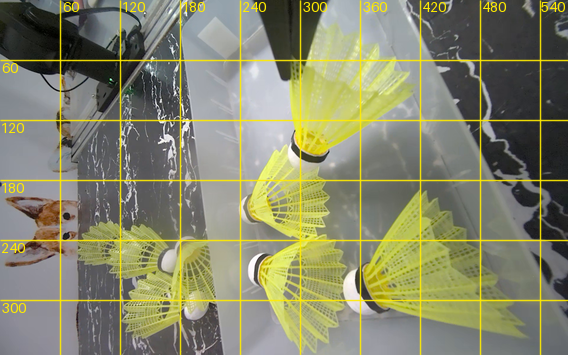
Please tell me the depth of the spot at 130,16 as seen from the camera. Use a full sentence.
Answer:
Seen from the camera, the spot at 130,16 lies at a depth of 42.1 centimetres.
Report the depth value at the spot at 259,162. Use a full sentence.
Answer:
Judging by eye, the spot at 259,162 is 20.9 centimetres from the camera.
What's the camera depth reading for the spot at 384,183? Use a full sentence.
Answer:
Along the camera's viewing axis, the spot at 384,183 is 14.6 centimetres out.
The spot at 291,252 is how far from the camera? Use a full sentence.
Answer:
Seen from the camera, the spot at 291,252 lies at a depth of 12.6 centimetres.
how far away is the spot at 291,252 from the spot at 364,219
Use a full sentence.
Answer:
The distance of the spot at 364,219 from the spot at 291,252 is about 6.3 centimetres.
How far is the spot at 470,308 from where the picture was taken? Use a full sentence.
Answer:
The spot at 470,308 lies at roughly 7.9 centimetres from the camera.
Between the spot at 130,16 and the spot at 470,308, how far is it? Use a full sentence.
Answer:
As the crow flies, the spot at 470,308 to the spot at 130,16 is 65.4 centimetres.
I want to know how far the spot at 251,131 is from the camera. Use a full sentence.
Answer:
The distance between the lens and the spot at 251,131 is 21.9 centimetres.
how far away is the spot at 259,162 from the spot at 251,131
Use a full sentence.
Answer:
From the spot at 251,131 to the spot at 259,162 it is 3.6 centimetres.
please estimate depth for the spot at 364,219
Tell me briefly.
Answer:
The spot at 364,219 is at a depth of 15.1 centimetres.
